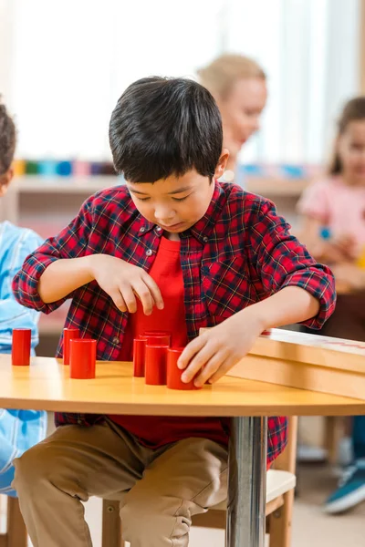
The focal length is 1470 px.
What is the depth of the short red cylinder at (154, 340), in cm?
209.4
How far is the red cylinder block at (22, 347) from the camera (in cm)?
212.9
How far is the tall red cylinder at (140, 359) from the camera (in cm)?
207.2
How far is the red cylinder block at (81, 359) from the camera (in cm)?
205.1
